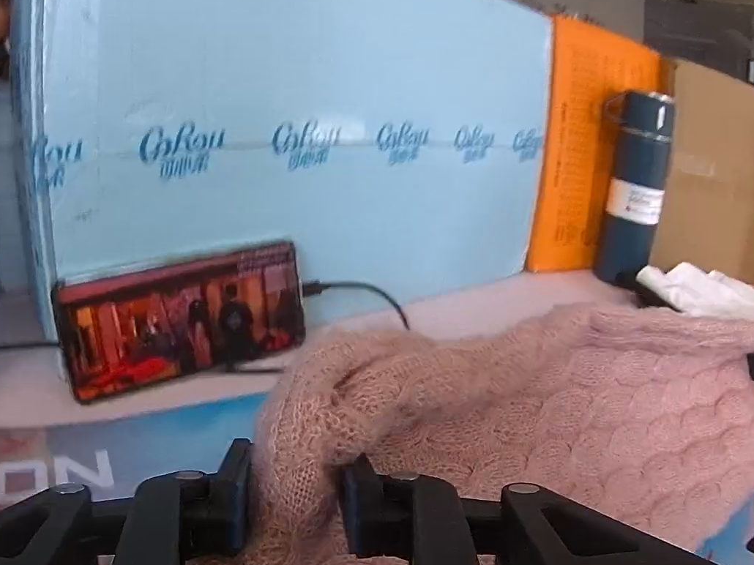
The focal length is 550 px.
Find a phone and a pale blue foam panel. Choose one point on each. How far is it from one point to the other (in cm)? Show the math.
Phone: at (178, 320), depth ≈ 32.2 cm
Pale blue foam panel: at (296, 56), depth ≈ 31.7 cm
Gap across the image ≈ 18.0 cm
Depth gap = 32.2 − 31.7 = 0.5 cm
Straight-line distance = √(gap across the image² + depth gap²) = √(18.0² + 0.5²) = 18.0 cm
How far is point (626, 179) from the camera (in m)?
0.496
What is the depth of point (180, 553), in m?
0.077
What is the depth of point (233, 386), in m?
0.326
